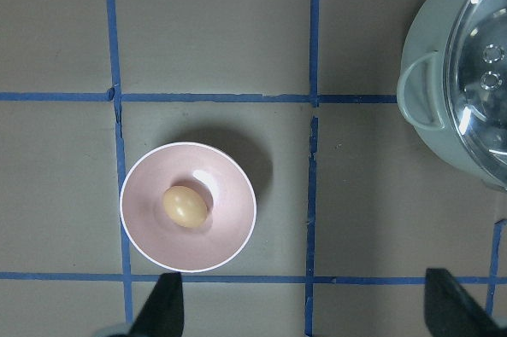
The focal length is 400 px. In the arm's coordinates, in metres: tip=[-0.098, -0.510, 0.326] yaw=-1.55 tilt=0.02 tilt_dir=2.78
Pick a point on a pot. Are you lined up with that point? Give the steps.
Pot: at (469, 84)
Going straight down, the gripper lands at: (283, 151)
Gap right in the picture ≈ 0.202 m
Gap up in the picture ≈ 0.078 m
Picture right, in the arm's axes = (cos(yaw), sin(yaw)) = (cos(-1.55), sin(-1.55)) = (0.021, -1.000)
Picture up, in the arm's axes = (-sin(yaw), cos(yaw)) = (1.000, 0.021)
Move = gap right × picture right + gap up × picture up = 0.202 × (0.021, -1.000) + 0.078 × (1.000, 0.021) = (0.082, -0.200) m
Goal = tip + move = (-0.098, -0.510) + (0.082, -0.200) = (-0.016, -0.710) m
Length of the move = √(0.082² + (-0.200)²) = 0.216 m
Lined up (within 0.02 m)? 0.216 ≥ 0.02, so no
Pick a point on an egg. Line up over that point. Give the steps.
Egg: at (185, 206)
Going straight down, the gripper lands at: (283, 151)
Gap right in the picture ≈ -0.120 m
Gap up in the picture ≈ -0.061 m
Picture right, in the arm's axes = (cos(yaw), sin(yaw)) = (cos(-1.55), sin(-1.55)) = (0.021, -1.000)
Picture up, in the arm's axes = (-sin(yaw), cos(yaw)) = (1.000, 0.021)
Move = gap right × picture right + gap up × picture up = -0.120 × (0.021, -1.000) + (-0.061) × (1.000, 0.021) = (-0.064, 0.119) m
Goal = tip + move = (-0.098, -0.510) + (-0.064, 0.119) = (-0.162, -0.391) m
Length of the move = √((-0.064)² + 0.119²) = 0.135 m
Lined up to begin with (within 0.02 m)? 0.135 ≥ 0.02, so no
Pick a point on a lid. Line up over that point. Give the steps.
Lid: at (492, 89)
Going straight down, the gripper lands at: (283, 151)
Gap right in the picture ≈ 0.228 m
Gap up in the picture ≈ 0.073 m
Picture right, in the arm's axes = (cos(yaw), sin(yaw)) = (cos(-1.55), sin(-1.55)) = (0.021, -1.000)
Picture up, in the arm's axes = (-sin(yaw), cos(yaw)) = (1.000, 0.021)
Move = gap right × picture right + gap up × picture up = 0.228 × (0.021, -1.000) + 0.073 × (1.000, 0.021) = (0.078, -0.226) m
Goal = tip + move = (-0.098, -0.510) + (0.078, -0.226) = (-0.020, -0.736) m
Length of the move = √(0.078² + (-0.226)²) = 0.239 m
Lined up to begin with (within 0.02 m)? 0.239 ≥ 0.02, so no
